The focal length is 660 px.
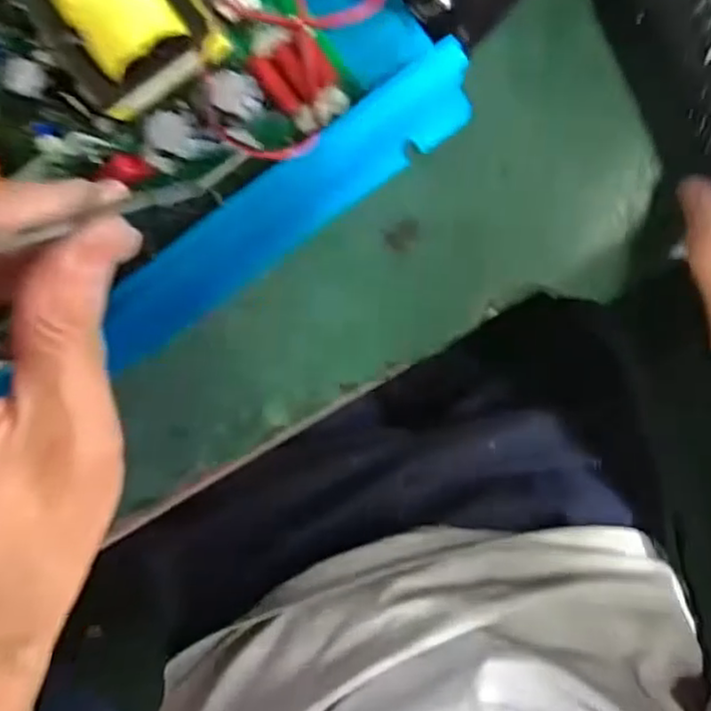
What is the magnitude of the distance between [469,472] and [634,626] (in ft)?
0.439

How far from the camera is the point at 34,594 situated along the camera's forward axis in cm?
19.6

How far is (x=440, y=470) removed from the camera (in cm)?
44.9

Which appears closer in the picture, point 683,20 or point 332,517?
point 683,20

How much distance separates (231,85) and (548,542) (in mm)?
330

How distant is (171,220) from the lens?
0.217 metres

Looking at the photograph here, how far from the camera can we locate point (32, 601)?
197 millimetres

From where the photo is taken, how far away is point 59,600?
206mm

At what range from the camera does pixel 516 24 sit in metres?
0.233

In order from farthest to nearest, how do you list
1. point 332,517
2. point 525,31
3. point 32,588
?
point 332,517 → point 525,31 → point 32,588

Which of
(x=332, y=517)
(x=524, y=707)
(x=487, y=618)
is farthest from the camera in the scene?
(x=332, y=517)

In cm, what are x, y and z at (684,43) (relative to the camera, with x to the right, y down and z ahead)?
(11.4, -10.8, 20.1)

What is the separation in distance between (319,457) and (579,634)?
0.198m

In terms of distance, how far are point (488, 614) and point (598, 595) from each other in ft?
0.225

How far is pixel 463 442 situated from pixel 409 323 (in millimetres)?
191

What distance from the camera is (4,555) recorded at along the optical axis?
0.608ft

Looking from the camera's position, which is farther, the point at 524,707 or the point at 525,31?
the point at 524,707

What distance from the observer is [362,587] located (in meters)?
0.403

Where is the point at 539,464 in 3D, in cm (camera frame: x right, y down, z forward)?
(12.5, 7.0, 42.7)

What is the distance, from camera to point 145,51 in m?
0.208

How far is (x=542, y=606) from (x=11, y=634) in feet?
0.908

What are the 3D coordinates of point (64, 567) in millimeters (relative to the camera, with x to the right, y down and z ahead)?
(-74, 55, 201)

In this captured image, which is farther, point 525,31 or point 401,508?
point 401,508
